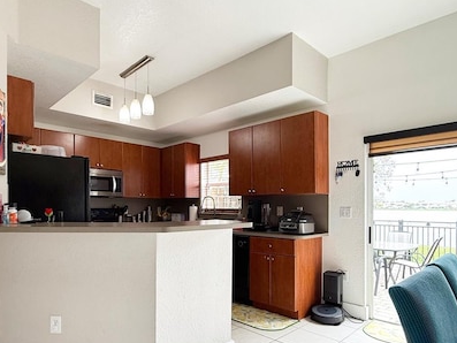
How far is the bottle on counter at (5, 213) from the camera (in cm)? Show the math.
Edges: (5, 203), (5, 225)
True size ~ 15.6 cm
Size in the image = 225 - 203 = 22 px
Focal length ~ 300 px
Depth = focal length * true size / size in the image = 300 * 15.6 / 22 = 212.7 cm
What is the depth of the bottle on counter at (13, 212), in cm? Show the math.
Edges: (12, 203), (13, 224)
True size ~ 15.6 cm
Size in the image = sqrt((13 - 12)**2 + (224 - 203)**2) = 21 px
Depth = focal length * true size / size in the image = 300 * 15.6 / 21 = 222.9 cm
